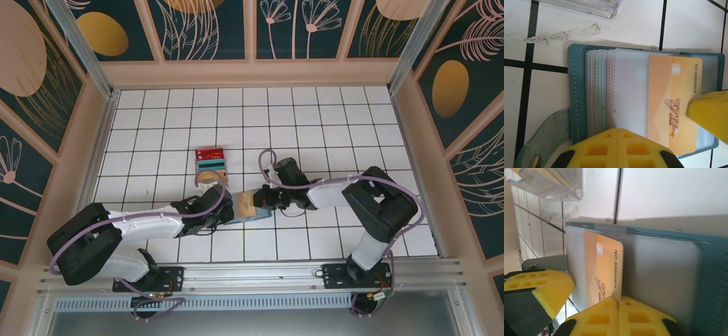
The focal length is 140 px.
How far does the arm still need to advance before the fingertips are even with the tan credit card near column 679, row 101? (Unit: cm) Roughly is fine. Answer: 3 cm
Which direction, left or right, aligns the end effector with the slate-blue card holder near column 578, row 87? Answer: left
Which way must you shift to be aligned with the tan credit card near column 679, row 101: left or right? Answer: right
Please tell me how far I should go up or down in the gripper's own frame to center on the slate-blue card holder near column 578, row 87. (Unit: cm) Roughly is fine. Answer: up 3 cm
